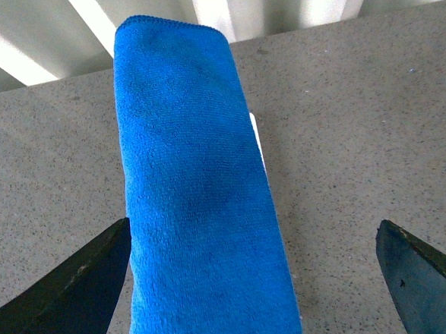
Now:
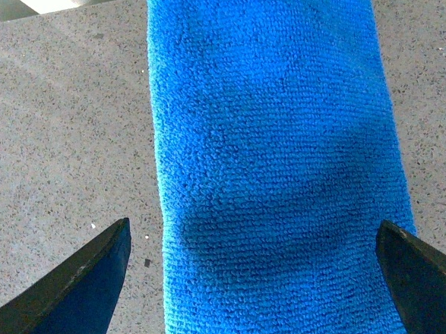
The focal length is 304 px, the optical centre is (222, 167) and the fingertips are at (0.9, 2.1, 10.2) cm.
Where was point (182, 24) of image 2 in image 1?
[132, 77]
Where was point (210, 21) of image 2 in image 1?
[146, 75]
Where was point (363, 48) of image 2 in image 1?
[230, 86]
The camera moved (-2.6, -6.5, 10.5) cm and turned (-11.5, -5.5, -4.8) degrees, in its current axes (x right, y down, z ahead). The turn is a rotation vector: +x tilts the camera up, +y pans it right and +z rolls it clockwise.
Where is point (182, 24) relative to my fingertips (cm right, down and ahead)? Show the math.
Match in image 1: (132, 77)
Lens distortion: small
Without the rotation = (132, 77) rotated by (11.5, 5.5, 4.8) degrees = (168, 2)
Shift in y = 2 - 24 = -22 px
Pixels from centre = 2 - 167 = -165 px
Depth = (focal length * move down - pixels from centre * move ahead) / shift = (304 * (-6.5) - (-165) * 10.5) / (-22) = (-1976 - (-1732.5)) / (-22) = -243.5 / (-22) = 11.1 cm
Right of the camera = (x - centre x) * depth / focal length = (182 - 222) * 11.1 / 304 = -1.5 cm
Down from the camera = (y - centre y) * depth / focal length = (24 - 167) * 11.1 / 304 = -5.2 cm
Offset = (right, down, depth) - fingertips = (-1.5, -5.2, 11.1) - (0.9, 2.1, 10.2) = (-2.4, -7.3, 0.9) cm
Between the fingers? no
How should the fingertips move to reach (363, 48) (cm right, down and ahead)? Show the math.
Match in image 1: (230, 86)
Lens distortion: small
Without the rotation = (230, 86) rotated by (11.5, 5.5, 4.8) degrees = (271, 17)
Shift in x = 271 - 363 = -92 px
Pixels from centre = 271 - 222 = 49 px
Depth = (focal length * move right - pixels from centre * move ahead) / shift = (304 * (-2.6) - 49 * 10.5) / (-92) = (-790.4 - 514.5) / (-92) = -1304.9 / (-92) = 14.2 cm
Right of the camera = (x - centre x) * depth / focal length = (363 - 222) * 14.2 / 304 = 6.6 cm
Down from the camera = (y - centre y) * depth / focal length = (48 - 167) * 14.2 / 304 = -5.6 cm
Offset = (right, down, depth) - fingertips = (6.6, -5.6, 14.2) - (0.9, 2.1, 10.2) = (5.7, -7.7, 4.0) cm
Between the fingers? no
